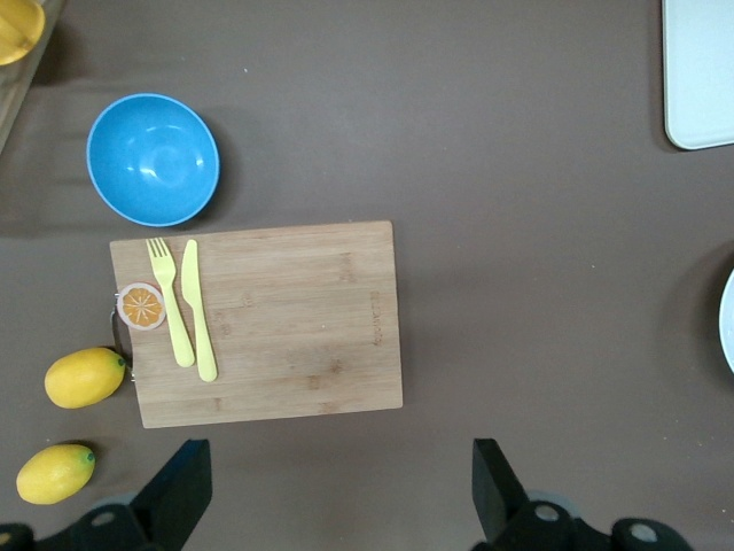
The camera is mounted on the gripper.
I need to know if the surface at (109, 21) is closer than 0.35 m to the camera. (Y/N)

N

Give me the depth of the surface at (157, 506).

0.115 m

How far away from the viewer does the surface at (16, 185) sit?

0.508 m

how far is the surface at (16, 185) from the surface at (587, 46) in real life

0.679 m

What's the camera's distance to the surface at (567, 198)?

0.541 m

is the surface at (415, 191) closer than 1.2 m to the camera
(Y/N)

Y

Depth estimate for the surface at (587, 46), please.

0.510 m

